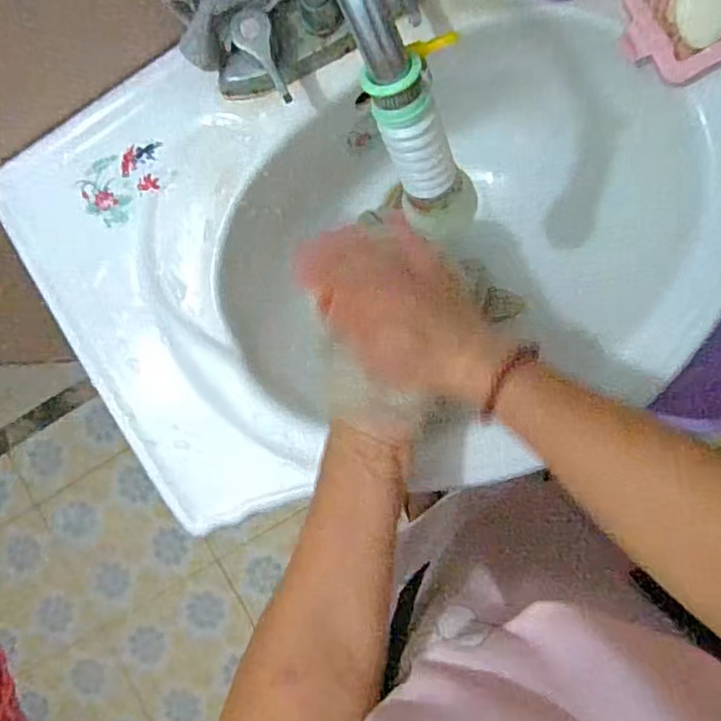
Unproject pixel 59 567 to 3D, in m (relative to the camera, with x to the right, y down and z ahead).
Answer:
(-0.641, 0.436, 1.342)

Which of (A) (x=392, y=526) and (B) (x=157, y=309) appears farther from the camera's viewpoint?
(B) (x=157, y=309)

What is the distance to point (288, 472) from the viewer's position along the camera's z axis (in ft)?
1.58

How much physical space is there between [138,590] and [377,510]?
1124 millimetres

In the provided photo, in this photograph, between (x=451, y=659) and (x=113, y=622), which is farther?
(x=113, y=622)

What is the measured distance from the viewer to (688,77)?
1.378ft

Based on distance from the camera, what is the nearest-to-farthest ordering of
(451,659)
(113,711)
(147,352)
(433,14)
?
(451,659), (433,14), (147,352), (113,711)

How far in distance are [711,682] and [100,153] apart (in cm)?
50.4

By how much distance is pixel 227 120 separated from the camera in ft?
1.51

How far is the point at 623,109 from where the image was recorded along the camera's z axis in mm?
478

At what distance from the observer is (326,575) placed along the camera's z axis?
1.156 ft

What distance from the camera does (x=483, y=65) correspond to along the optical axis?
52.6cm

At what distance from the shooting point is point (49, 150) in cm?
47.4

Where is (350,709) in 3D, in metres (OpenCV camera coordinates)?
(-0.005, 0.180, 0.327)

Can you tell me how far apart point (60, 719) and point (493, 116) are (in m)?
1.42

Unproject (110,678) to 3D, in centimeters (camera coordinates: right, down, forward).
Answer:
(-51.4, 65.0, 130.4)

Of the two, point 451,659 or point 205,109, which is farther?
point 205,109

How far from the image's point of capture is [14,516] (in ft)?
4.39

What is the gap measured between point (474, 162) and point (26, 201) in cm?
38.9

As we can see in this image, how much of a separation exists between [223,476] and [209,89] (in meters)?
0.30

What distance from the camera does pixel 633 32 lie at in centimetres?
42.0

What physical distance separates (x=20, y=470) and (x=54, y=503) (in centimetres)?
9.9

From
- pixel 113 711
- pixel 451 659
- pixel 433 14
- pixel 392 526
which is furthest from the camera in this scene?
pixel 113 711
